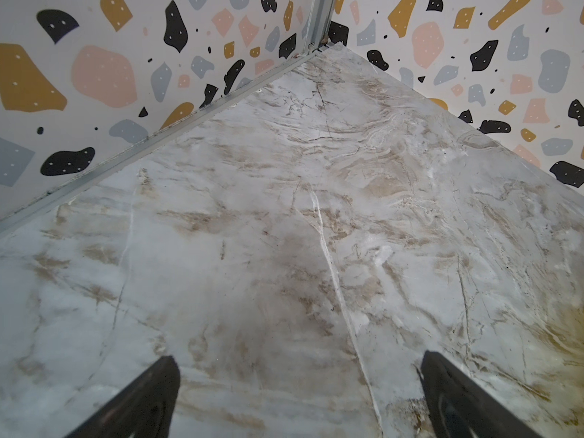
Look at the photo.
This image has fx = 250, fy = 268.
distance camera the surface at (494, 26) 38.2 cm
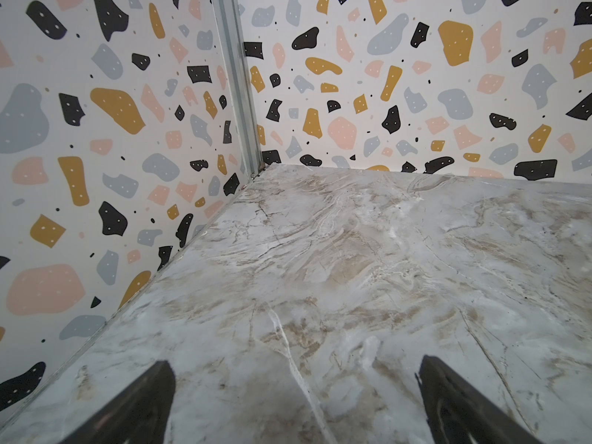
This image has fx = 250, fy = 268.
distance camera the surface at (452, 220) 33.9 cm
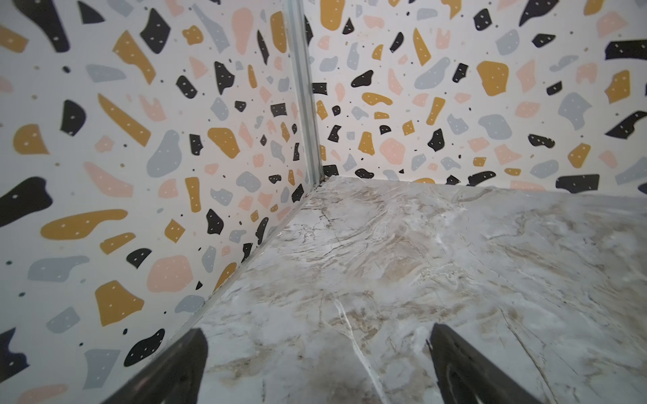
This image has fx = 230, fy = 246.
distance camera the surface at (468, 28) 38.4 cm
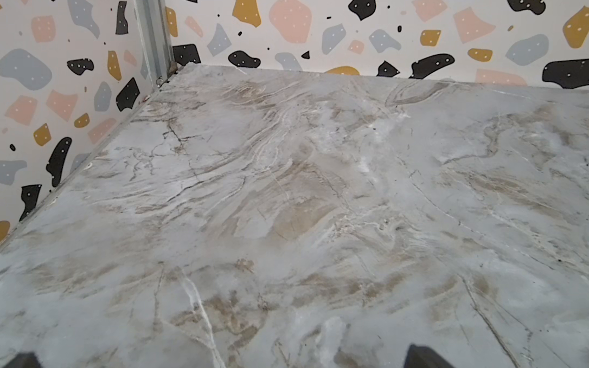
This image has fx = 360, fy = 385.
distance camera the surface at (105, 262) 25.0 cm
